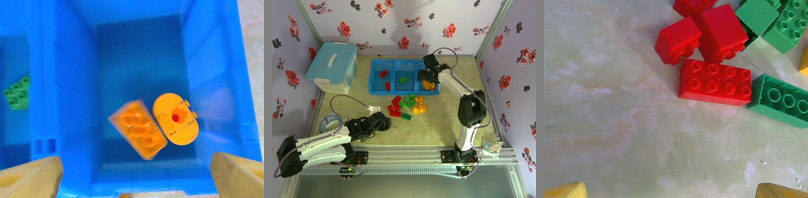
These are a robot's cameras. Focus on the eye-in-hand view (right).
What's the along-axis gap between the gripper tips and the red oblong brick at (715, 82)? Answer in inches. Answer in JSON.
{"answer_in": 4.2}
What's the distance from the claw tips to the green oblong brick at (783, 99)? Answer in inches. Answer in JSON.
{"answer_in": 6.1}
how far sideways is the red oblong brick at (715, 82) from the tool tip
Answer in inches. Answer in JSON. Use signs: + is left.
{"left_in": -1.5}
